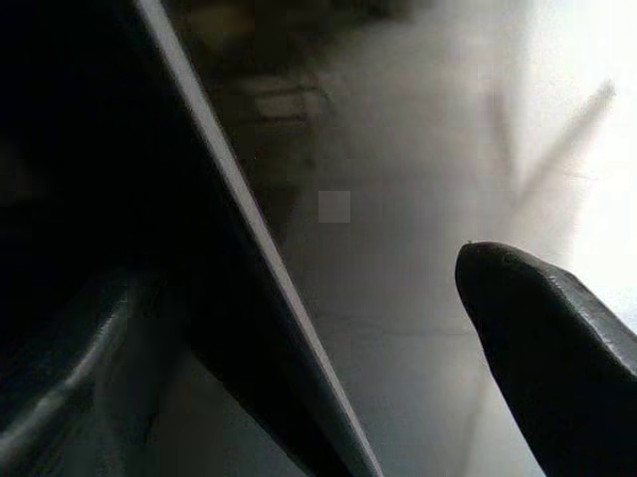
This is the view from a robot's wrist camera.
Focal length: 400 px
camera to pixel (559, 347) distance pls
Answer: Approx. 68 millimeters.
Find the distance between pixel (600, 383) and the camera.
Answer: Approx. 61 millimeters.
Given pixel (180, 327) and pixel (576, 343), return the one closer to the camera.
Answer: Pixel (576, 343).
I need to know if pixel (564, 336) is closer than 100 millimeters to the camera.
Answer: Yes.
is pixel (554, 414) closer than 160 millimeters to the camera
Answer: Yes.
